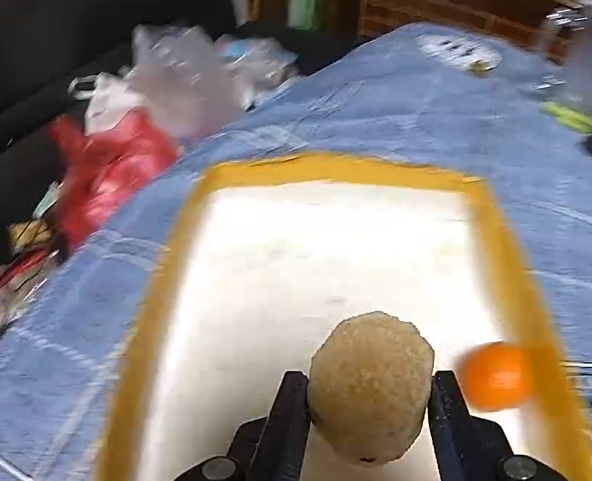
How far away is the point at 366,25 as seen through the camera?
4.014 feet

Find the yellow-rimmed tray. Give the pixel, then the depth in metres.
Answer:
[503, 244], 0.239 metres

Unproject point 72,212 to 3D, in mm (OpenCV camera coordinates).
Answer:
(-338, -45, 602)

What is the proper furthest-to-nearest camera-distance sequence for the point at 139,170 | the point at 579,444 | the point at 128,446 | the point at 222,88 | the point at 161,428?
the point at 222,88, the point at 139,170, the point at 161,428, the point at 128,446, the point at 579,444

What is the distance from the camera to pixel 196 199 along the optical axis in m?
0.267

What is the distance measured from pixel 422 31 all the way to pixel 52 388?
66.8cm

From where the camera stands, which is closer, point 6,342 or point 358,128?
point 6,342

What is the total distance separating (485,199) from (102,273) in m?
0.246

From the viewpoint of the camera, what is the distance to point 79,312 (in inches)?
8.94

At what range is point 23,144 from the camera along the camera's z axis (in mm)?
731

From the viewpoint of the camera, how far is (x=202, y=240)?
0.274 metres

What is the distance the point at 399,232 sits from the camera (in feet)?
0.955

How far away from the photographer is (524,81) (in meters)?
0.526

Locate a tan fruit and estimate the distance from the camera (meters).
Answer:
(369, 388), 0.101 meters

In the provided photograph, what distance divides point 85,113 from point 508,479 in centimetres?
96.3

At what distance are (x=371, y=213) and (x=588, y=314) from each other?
16.4 cm

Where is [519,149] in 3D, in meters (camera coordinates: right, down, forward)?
(0.212, -0.091, 0.381)

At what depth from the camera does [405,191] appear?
0.948ft

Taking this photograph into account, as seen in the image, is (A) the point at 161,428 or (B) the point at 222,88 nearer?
(A) the point at 161,428
